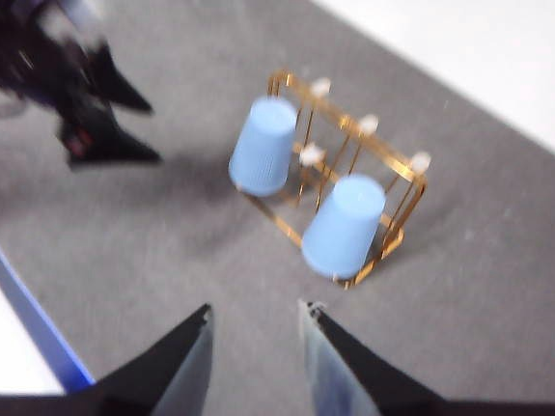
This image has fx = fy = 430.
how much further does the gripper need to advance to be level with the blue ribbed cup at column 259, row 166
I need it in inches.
I'd say 16.0in.
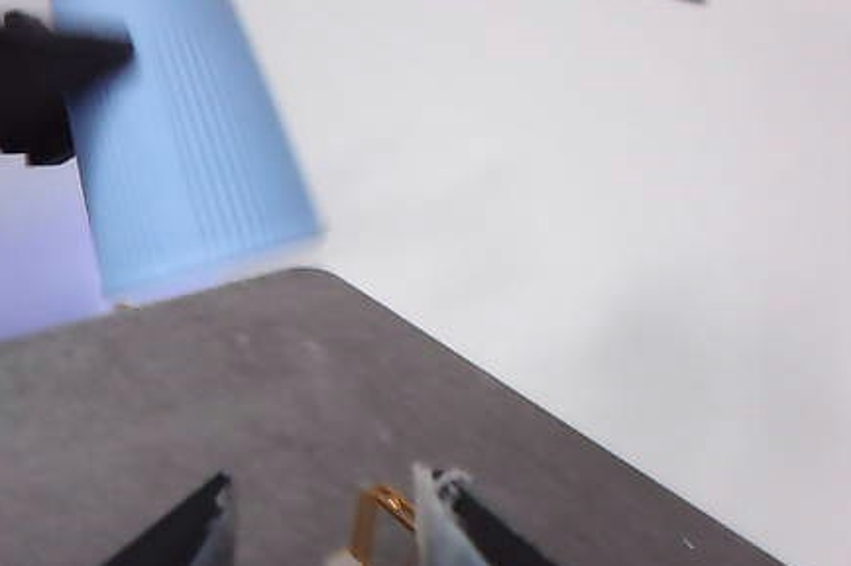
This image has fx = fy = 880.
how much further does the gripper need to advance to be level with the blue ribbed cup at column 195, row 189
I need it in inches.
I'd say 5.6in.
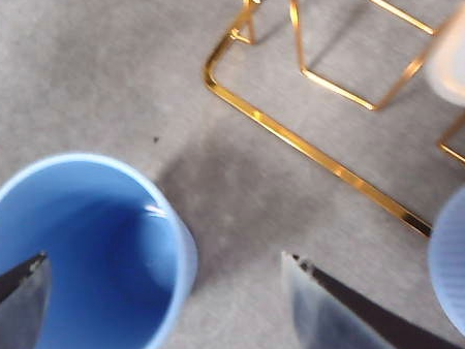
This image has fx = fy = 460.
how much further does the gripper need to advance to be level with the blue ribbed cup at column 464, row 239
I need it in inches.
I'd say 2.0in.
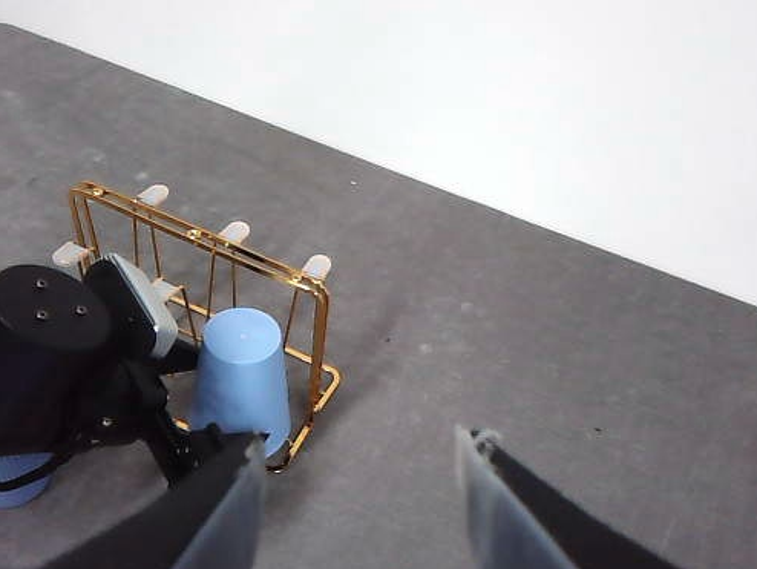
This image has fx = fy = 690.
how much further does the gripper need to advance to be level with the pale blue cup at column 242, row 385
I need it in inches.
I'd say 12.8in.
